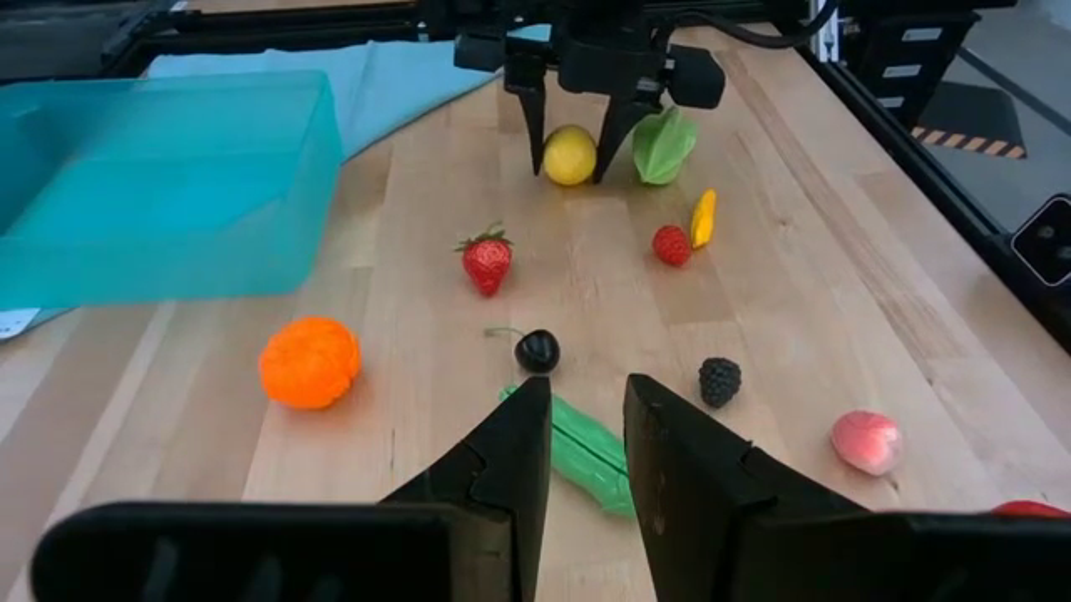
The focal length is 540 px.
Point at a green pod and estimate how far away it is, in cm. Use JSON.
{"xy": [586, 445], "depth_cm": 25.2}
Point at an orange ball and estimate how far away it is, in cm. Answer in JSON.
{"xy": [310, 357], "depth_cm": 27.7}
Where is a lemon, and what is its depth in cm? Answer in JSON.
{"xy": [571, 142], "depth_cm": 40.2}
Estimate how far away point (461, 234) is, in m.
0.392
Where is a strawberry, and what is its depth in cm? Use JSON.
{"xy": [486, 249], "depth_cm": 34.2}
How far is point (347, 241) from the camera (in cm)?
39.1
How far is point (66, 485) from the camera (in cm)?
27.3
